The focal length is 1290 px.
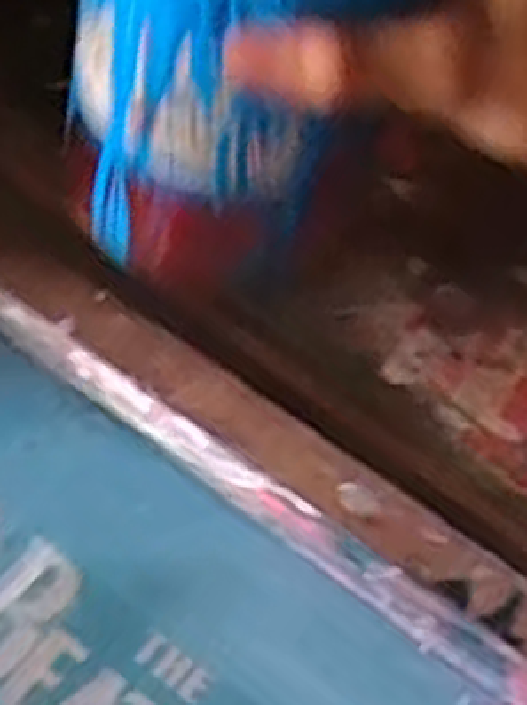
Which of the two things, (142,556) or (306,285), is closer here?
(142,556)

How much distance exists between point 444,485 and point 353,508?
2.88 inches

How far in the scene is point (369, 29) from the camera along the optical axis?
353 millimetres

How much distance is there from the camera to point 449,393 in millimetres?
563

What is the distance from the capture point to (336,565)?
506mm

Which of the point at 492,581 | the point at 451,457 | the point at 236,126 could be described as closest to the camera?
the point at 236,126

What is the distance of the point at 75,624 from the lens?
508mm

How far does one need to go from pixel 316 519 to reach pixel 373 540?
0.023 metres

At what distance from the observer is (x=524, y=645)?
467mm

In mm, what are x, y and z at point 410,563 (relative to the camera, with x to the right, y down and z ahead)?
(55, 77, 486)

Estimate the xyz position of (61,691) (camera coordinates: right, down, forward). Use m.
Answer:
(-0.073, 0.123, 0.495)

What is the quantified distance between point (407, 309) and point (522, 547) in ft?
0.383

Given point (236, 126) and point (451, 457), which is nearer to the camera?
point (236, 126)

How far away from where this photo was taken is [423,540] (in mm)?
488

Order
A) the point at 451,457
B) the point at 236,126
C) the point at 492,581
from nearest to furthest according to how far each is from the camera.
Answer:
the point at 236,126, the point at 492,581, the point at 451,457

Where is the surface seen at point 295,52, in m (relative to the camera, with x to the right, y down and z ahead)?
(0.009, -0.083, 0.350)

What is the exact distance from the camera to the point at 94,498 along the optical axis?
1.757 feet

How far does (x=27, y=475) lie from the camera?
0.537 metres

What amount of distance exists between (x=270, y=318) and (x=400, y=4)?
0.243 m

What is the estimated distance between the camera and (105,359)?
0.528 m

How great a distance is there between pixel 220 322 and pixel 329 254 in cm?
5.8

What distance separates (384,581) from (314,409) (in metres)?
0.104

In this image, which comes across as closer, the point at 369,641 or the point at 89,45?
the point at 89,45
